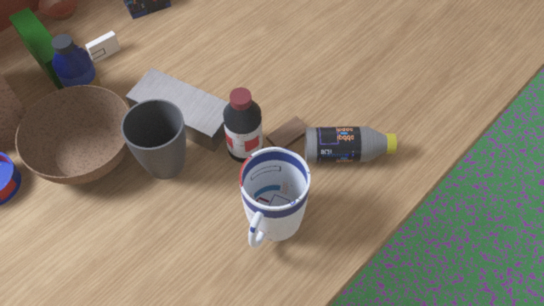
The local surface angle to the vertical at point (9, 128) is 0 deg.
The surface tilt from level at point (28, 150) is 67 deg.
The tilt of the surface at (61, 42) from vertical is 89 deg.
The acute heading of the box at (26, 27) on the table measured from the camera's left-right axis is 51 deg.
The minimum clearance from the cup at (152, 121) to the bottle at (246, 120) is 55 millimetres.
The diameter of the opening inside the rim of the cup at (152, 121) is 80 millimetres.
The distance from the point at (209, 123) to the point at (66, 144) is 232 millimetres.
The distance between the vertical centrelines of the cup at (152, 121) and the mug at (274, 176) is 191 millimetres.
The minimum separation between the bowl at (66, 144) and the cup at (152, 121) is 4 millimetres.
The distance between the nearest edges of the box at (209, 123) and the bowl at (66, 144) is 19 millimetres.
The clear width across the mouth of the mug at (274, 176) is 84 millimetres.
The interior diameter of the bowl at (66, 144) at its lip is 162 millimetres.
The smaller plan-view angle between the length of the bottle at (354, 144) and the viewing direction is 90 deg.
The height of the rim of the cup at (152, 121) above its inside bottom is 97 millimetres.
